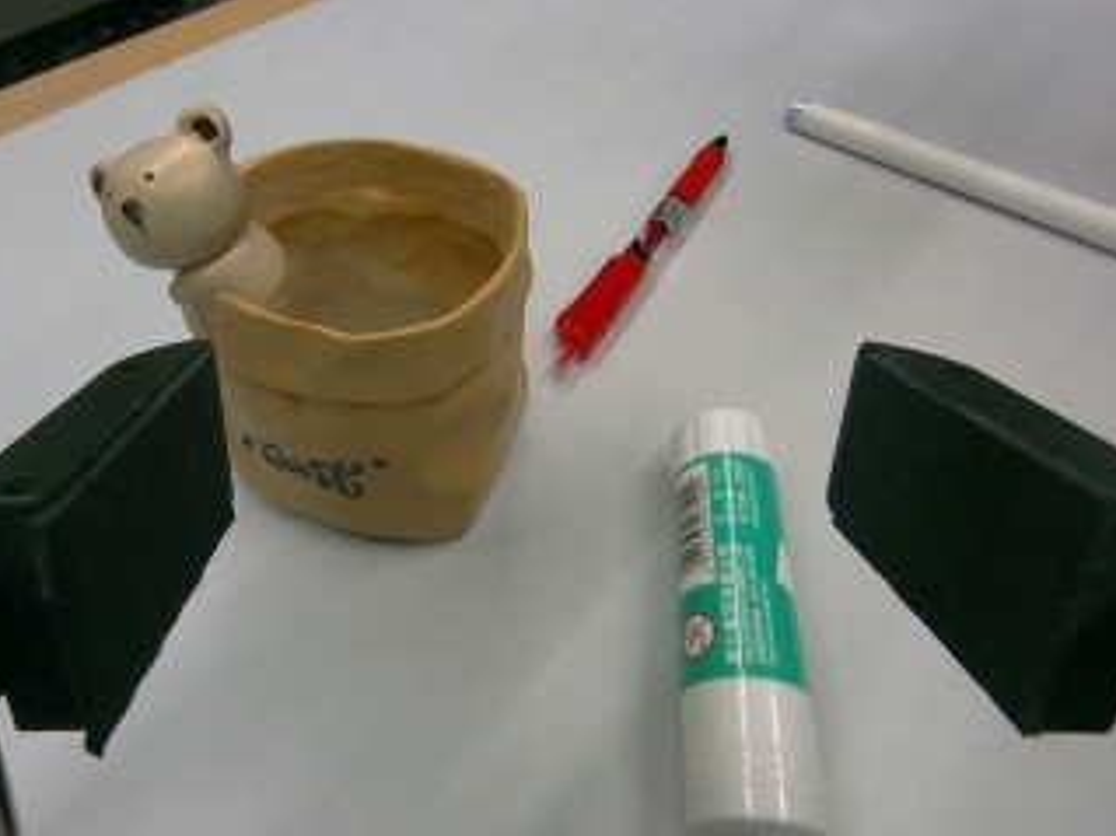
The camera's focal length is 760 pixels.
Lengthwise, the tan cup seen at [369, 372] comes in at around 10 cm.
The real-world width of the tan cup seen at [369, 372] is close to 7 cm.
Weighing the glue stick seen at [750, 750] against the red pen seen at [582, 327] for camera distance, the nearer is the glue stick.
